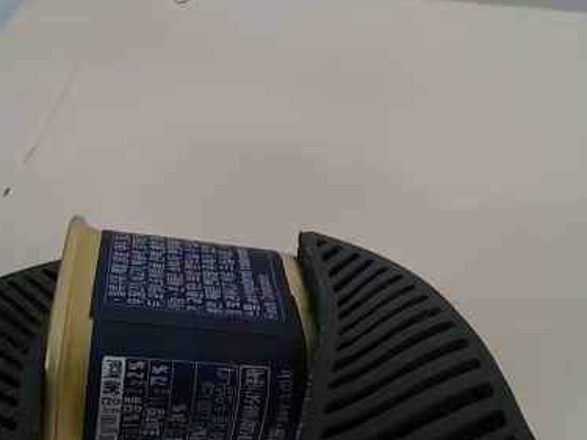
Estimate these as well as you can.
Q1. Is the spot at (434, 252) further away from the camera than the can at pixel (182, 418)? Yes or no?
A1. Yes

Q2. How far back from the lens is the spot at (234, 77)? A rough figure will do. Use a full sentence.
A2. The spot at (234, 77) appears at a camera distance of 44 cm.

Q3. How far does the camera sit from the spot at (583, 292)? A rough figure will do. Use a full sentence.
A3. The spot at (583, 292) is at a depth of 31 cm.

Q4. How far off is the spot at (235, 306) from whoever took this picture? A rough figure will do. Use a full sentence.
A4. The camera sees the spot at (235, 306) at a depth of 10 cm.

